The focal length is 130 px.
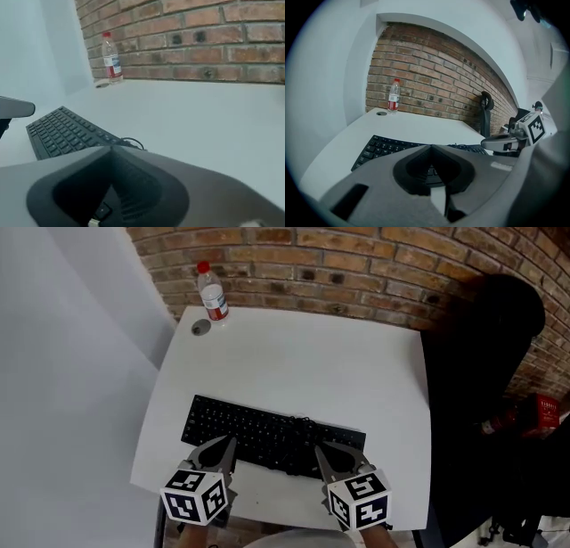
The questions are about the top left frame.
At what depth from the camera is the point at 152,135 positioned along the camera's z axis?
0.839 ft

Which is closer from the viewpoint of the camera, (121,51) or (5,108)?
(5,108)

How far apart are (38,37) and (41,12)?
0.14 meters

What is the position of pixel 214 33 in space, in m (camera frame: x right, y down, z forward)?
(0.225, -0.223, 0.344)

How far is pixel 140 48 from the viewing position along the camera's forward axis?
0.48 metres

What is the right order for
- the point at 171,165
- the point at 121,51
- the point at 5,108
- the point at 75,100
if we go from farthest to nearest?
1. the point at 121,51
2. the point at 75,100
3. the point at 5,108
4. the point at 171,165

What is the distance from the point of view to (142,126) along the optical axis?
285mm

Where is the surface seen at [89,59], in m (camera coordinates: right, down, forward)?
(-0.291, -0.299, 0.661)

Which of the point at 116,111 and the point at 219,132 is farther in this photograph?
the point at 116,111

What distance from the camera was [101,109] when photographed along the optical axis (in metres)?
0.37

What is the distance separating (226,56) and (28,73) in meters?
0.88

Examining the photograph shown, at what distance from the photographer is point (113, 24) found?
0.48 m

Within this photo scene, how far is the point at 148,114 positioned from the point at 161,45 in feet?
0.91

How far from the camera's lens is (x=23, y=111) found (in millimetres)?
131

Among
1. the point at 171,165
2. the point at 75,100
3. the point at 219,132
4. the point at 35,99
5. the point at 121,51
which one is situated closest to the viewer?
the point at 171,165

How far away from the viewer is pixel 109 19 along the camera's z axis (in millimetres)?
473

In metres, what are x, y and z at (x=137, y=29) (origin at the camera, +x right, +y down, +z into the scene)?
(-0.009, -0.318, 0.448)

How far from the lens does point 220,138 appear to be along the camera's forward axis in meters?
0.22

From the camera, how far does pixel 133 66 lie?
21.50 inches

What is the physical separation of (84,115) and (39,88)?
19.81 inches

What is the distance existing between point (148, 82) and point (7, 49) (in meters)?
0.72

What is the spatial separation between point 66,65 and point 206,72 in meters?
0.64

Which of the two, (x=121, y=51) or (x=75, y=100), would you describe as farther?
(x=121, y=51)
